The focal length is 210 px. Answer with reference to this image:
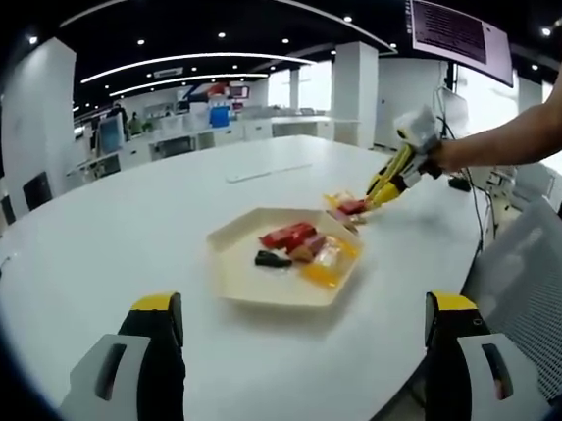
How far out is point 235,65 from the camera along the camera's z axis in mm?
5469

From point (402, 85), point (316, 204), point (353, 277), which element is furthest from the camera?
point (402, 85)

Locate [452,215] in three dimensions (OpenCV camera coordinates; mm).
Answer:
(410, 14, 373)

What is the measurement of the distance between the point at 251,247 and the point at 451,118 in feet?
3.41

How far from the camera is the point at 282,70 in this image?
5667 millimetres

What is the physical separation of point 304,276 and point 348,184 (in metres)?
0.37

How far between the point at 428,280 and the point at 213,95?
6.85 metres

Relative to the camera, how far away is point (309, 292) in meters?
0.23

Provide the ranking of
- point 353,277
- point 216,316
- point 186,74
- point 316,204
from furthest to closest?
point 186,74, point 316,204, point 353,277, point 216,316

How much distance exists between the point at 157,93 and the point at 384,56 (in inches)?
278.30

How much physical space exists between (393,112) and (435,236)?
5.18 meters

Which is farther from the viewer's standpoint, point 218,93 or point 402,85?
point 218,93

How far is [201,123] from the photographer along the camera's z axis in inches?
89.40

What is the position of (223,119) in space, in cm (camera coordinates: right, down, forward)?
(-75.1, -113.7, 236.8)

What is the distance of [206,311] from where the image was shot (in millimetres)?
213

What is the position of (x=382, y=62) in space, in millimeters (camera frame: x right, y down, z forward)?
(2522, -3874, 3885)

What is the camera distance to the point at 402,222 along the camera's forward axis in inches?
14.38

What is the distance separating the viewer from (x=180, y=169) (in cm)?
75.5

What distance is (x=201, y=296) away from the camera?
233 mm

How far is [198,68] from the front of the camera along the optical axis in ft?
16.48

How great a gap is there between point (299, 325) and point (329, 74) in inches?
242.75

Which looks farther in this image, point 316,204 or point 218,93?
point 218,93

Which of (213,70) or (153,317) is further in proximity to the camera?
(213,70)
